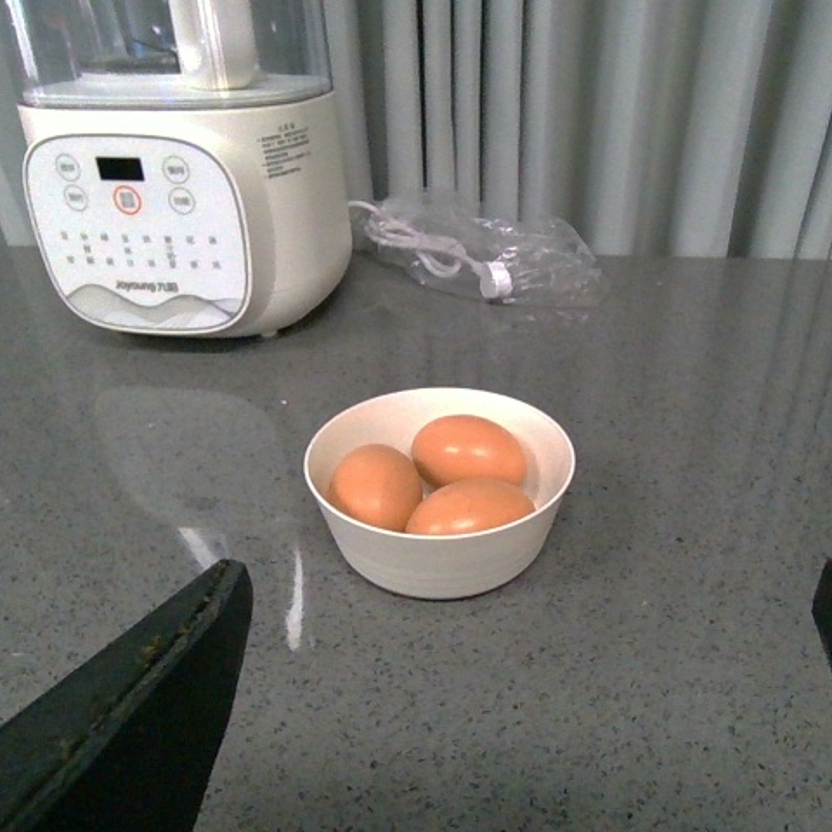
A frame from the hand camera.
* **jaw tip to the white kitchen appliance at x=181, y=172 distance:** 41.3 cm
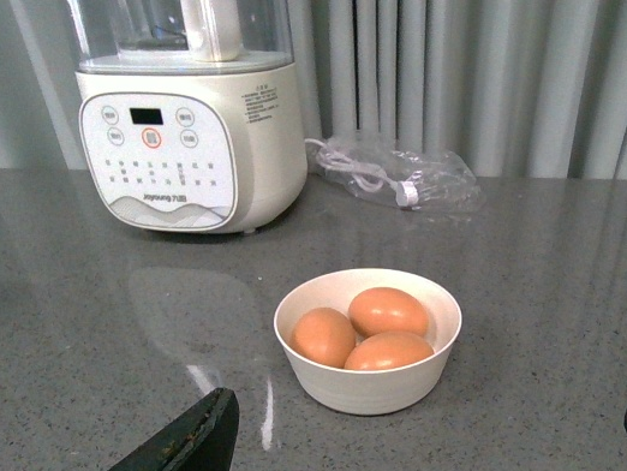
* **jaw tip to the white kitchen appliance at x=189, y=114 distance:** 41.3 cm
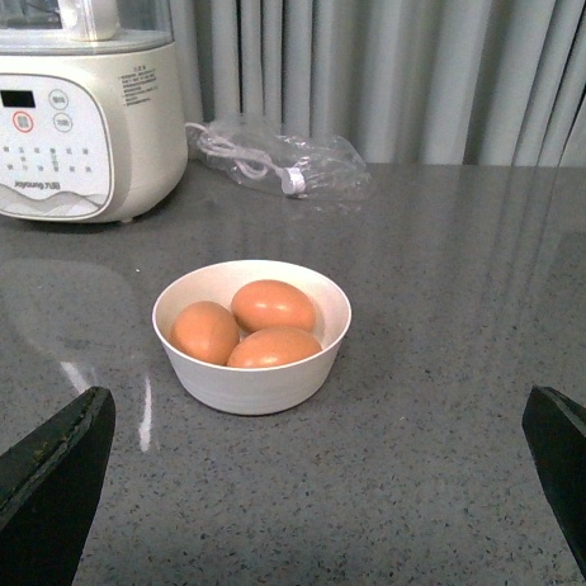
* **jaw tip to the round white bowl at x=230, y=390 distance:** 17.6 cm
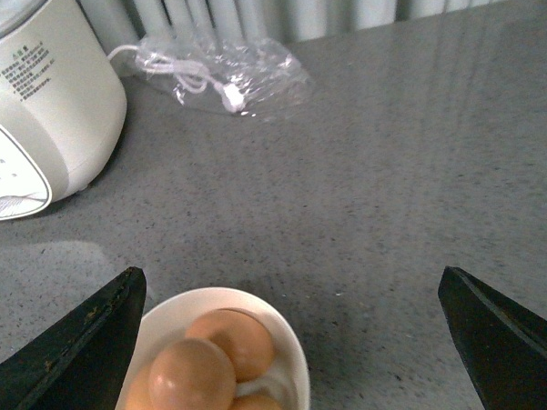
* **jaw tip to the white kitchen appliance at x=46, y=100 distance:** 29.2 cm
